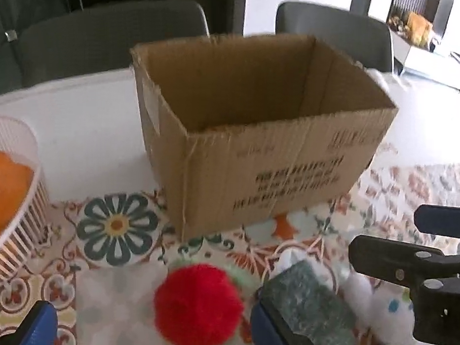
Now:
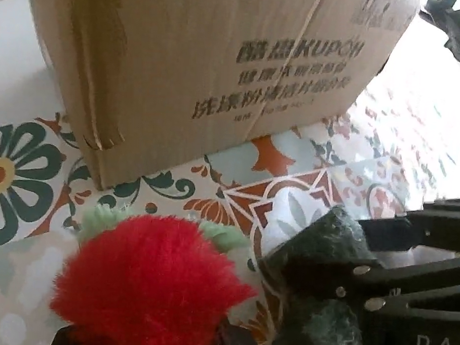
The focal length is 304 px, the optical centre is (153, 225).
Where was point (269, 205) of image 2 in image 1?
[277, 258]
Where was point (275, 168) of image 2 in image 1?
[285, 235]
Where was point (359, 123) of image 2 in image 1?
[357, 201]
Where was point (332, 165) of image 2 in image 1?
[326, 234]
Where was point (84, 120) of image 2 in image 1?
[178, 208]
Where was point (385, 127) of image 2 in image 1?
[382, 202]
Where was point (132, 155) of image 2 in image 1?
[200, 225]
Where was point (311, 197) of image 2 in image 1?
[306, 254]
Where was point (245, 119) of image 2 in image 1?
[266, 206]
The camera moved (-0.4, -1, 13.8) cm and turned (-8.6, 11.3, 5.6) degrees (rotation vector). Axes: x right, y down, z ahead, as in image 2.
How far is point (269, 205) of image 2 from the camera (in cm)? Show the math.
Same point in image 1: (277, 258)
Lens distortion: too large to triangulate
Depth by eye ≈ 18.4 cm
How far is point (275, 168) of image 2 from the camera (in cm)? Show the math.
Same point in image 1: (285, 235)
Lens distortion: too large to triangulate
Depth by eye ≈ 19.6 cm
